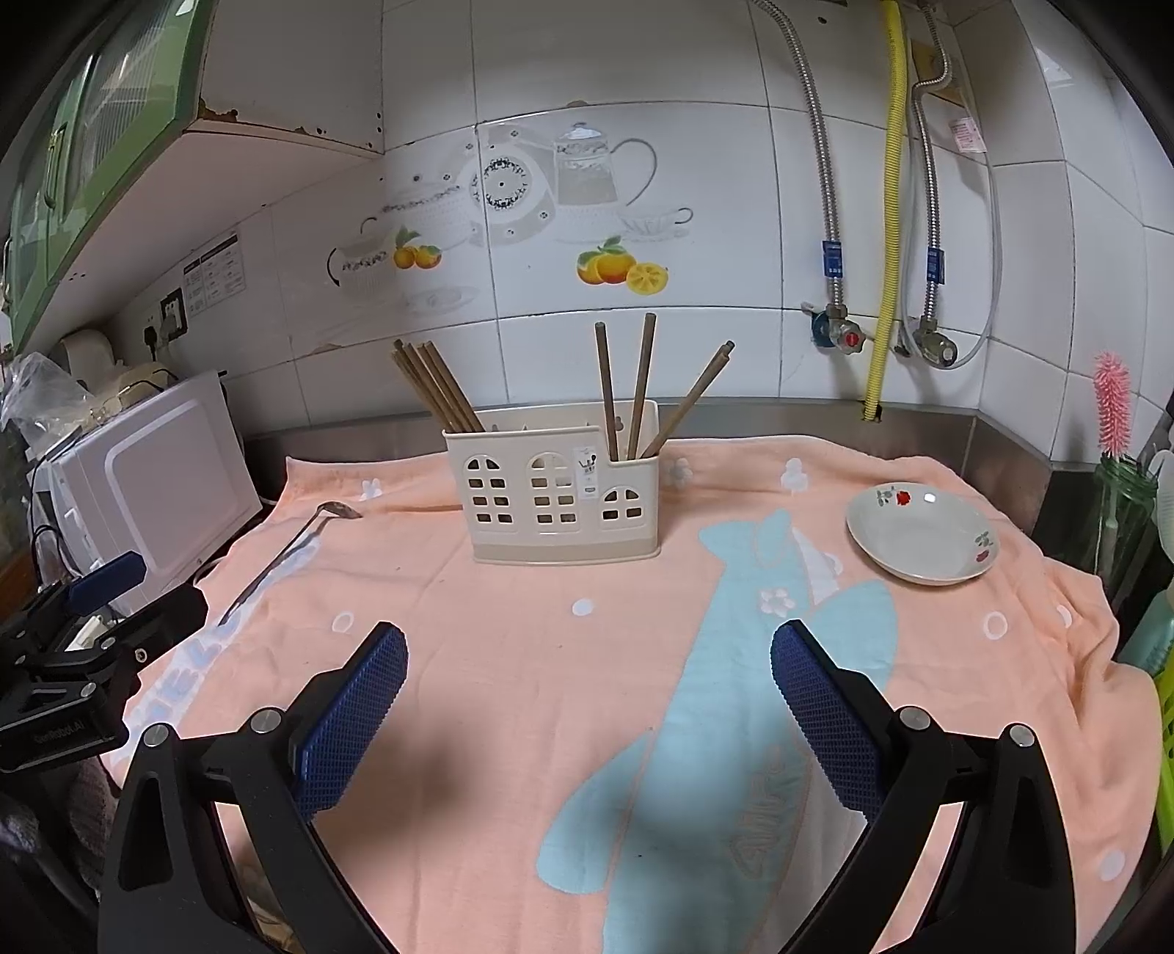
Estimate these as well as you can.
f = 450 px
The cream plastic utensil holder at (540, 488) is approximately 19 centimetres in width.
